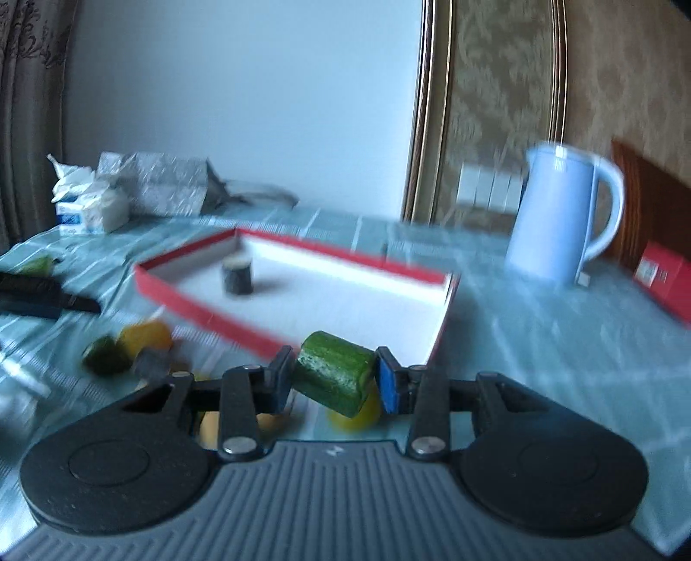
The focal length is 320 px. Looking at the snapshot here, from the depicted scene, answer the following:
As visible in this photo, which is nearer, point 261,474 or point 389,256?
point 261,474

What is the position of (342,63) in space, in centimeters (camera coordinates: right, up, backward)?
(2.3, 53.2, -68.6)

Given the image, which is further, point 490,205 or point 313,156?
point 313,156

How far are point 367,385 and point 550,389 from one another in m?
0.231

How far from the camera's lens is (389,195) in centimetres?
80.3

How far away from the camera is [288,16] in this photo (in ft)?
2.110

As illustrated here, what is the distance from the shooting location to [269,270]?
0.407m

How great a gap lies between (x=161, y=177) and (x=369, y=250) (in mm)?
445

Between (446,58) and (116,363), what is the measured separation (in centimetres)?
82.9

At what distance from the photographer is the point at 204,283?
0.365m

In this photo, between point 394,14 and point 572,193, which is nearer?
point 572,193

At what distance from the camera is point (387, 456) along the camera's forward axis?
0.054 meters

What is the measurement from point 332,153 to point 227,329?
0.640m

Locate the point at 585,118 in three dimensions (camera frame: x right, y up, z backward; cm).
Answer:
(73.4, 45.4, -63.7)

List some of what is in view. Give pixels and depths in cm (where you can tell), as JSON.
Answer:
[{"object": "green cucumber chunk", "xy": [335, 373], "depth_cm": 12.0}, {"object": "blue kettle", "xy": [562, 215], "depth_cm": 43.5}, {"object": "red packet", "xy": [665, 276]}]

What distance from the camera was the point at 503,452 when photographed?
0.162ft

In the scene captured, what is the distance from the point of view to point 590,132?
2.137 ft

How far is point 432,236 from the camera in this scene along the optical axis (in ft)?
2.064
